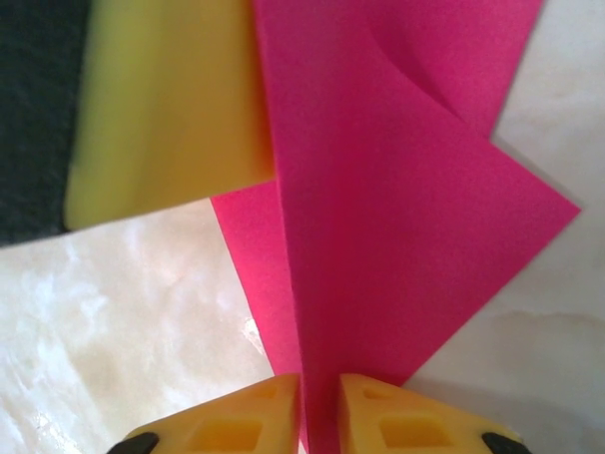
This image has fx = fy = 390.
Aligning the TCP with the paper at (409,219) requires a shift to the right.
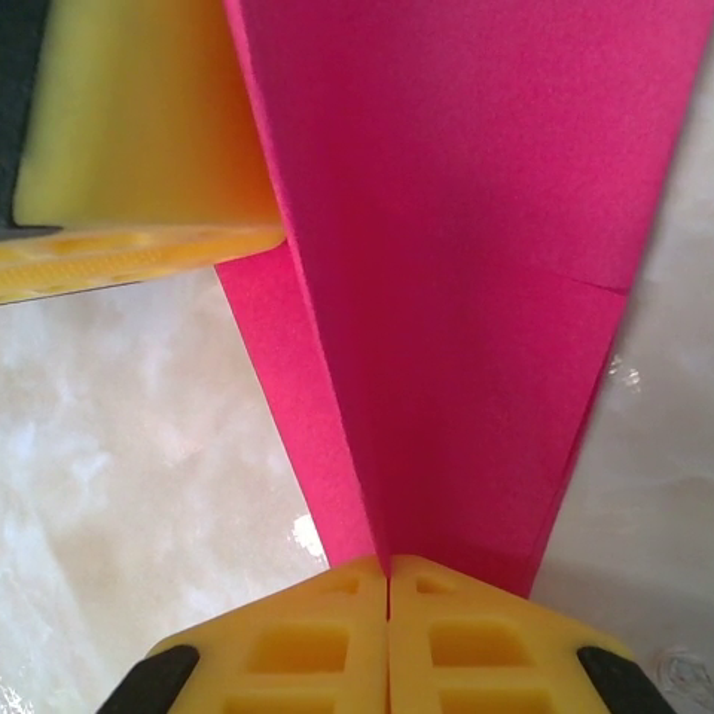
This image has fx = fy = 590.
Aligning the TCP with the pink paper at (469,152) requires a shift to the right.
